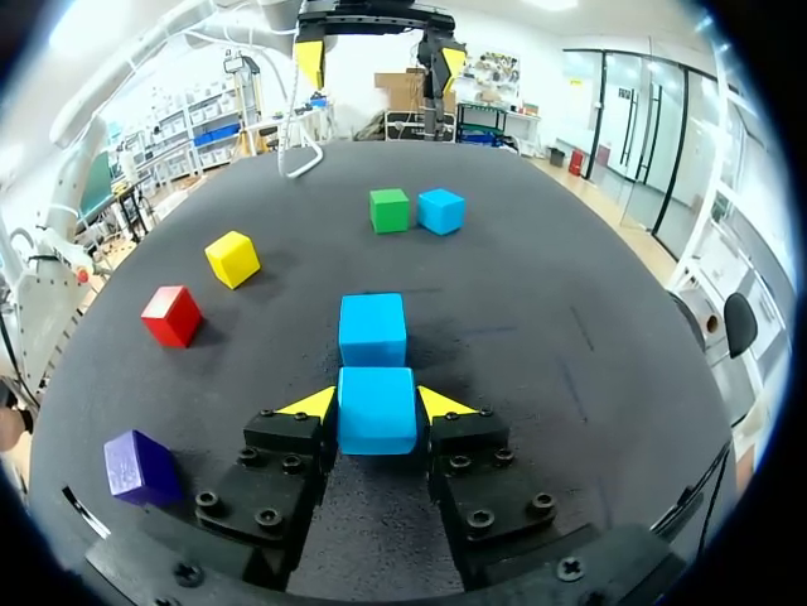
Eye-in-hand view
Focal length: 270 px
1. If you scanned the image starting at its left edge, which would you reach last, the green cube at (387, 202) or the yellow cube at (231, 255)?
The green cube
2. Does `assert z(the blue cube at (376, 397)) <= z(the yellow cube at (231, 255))` pass, with z the distance along the camera's optical axis?
Yes
3. If the yellow cube at (231, 255)'s image x-coordinate (increasing rightward) were mistakenly reported using the blue cube at (376, 397)'s, would the value be too large or too small?
Too large
4. From the camera's view, which of left or right makes the statement 'the blue cube at (376, 397) lies to the ___ of the red cube at (172, 316)' untrue?
Left
5. If a sonar at the camera pinged, whose echo would come back first, the green cube at (387, 202) or the blue cube at (376, 397)?
The blue cube
6. To crop away whatever lies beyond the green cube at (387, 202), on the side opposite the red cube at (172, 316), which edge of the image would you trim, left or right?
Right
